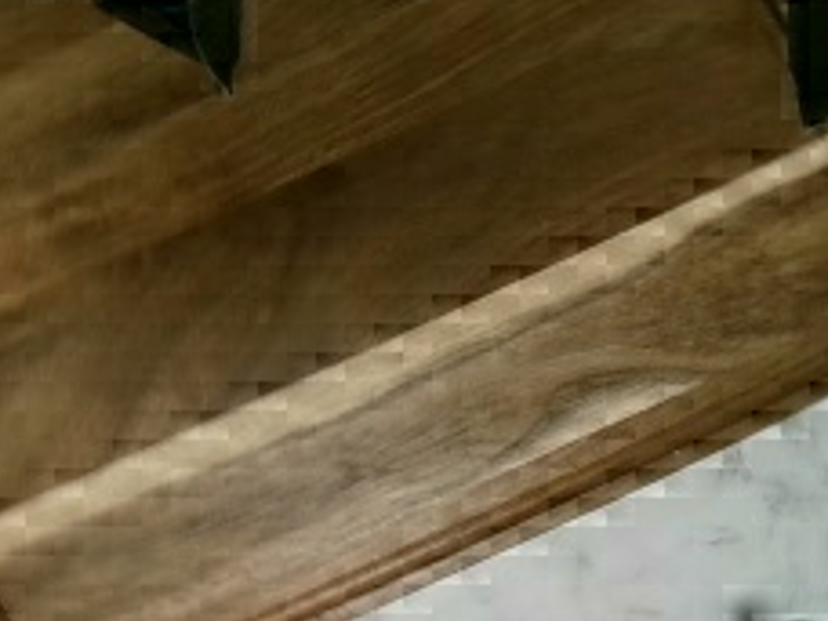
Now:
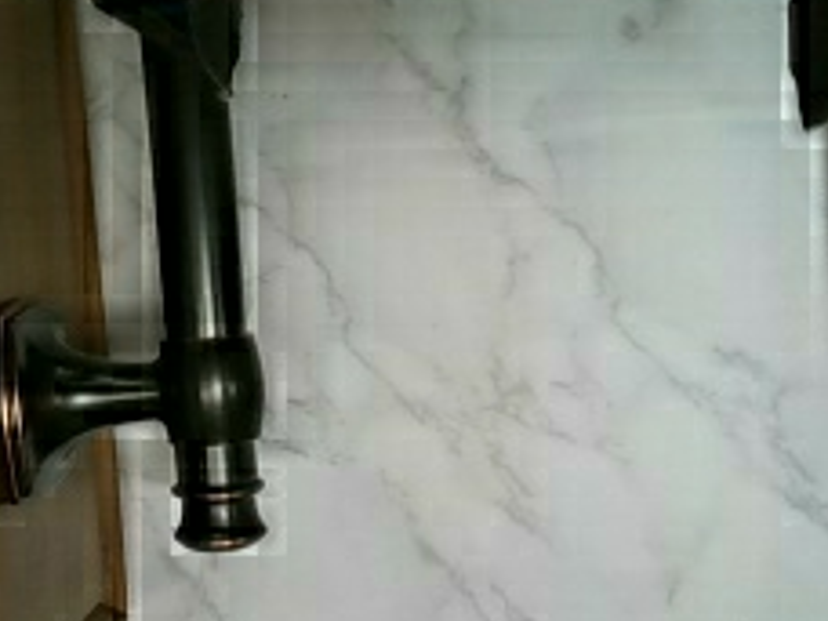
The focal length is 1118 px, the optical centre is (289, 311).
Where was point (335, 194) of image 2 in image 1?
out of view
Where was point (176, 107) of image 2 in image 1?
out of view
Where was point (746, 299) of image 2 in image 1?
out of view
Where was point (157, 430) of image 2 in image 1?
out of view
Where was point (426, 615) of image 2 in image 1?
out of view
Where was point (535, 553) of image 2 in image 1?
out of view
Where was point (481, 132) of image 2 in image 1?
out of view
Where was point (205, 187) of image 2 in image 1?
out of view
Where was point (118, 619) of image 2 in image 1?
out of view
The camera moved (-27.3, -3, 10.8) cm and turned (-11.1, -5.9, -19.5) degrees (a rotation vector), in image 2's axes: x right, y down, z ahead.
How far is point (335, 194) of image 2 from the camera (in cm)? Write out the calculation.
Match in image 1: out of view, so can't triangulate
Estimated depth ≈ 36.3 cm
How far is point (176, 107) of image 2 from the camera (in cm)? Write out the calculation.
Match in image 1: out of view, so can't triangulate
Estimated depth ≈ 28.3 cm
